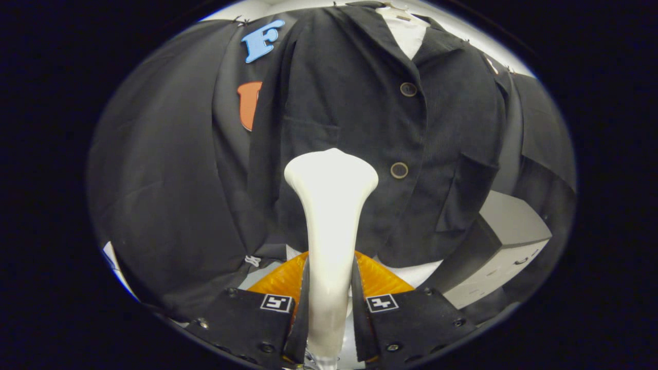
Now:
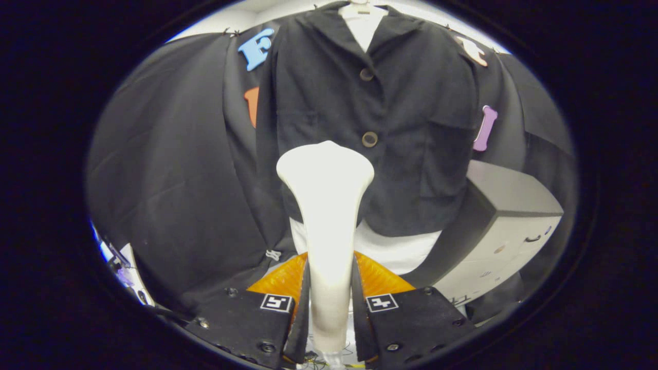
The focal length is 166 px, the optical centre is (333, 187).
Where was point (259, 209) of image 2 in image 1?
[240, 214]
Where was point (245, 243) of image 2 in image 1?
[224, 248]
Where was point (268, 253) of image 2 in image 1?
[247, 258]
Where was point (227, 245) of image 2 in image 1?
[206, 250]
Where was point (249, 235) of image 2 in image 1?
[228, 239]
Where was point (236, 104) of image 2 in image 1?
[227, 98]
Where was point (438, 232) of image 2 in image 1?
[441, 260]
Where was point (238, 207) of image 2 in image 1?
[218, 210]
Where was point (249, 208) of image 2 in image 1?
[229, 212]
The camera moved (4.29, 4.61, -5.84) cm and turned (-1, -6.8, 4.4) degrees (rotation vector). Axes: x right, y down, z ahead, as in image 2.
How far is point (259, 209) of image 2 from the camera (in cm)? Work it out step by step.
Match in image 1: (240, 214)
Lens distortion: too large to triangulate
Depth ≈ 102.5 cm
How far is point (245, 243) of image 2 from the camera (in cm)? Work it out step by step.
Match in image 1: (224, 248)
Lens distortion: too large to triangulate
Depth ≈ 103.2 cm
